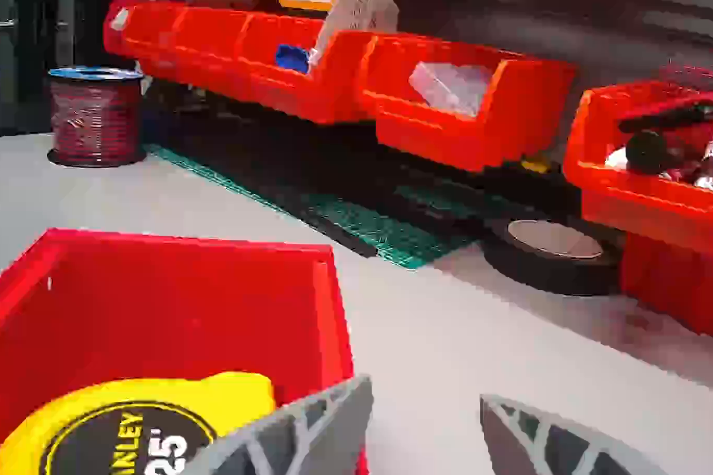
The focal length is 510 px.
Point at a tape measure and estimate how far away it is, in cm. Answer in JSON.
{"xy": [122, 428], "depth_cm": 12.4}
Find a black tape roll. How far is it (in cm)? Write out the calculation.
Pixel: (538, 253)
Edge pixels: (482, 239), (618, 273)
Size in pixels = sqrt((618 - 482)^2 + (273 - 239)^2) = 140 px
Real size ≈ 10.8 cm
Distance = focal length * real size / size in pixels = 510 * 10.8 / 140 = 39.3 cm
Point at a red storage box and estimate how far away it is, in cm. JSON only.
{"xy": [218, 306], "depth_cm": 18.2}
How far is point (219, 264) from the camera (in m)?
0.178
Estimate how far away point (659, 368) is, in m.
0.300
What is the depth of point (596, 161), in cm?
27.8
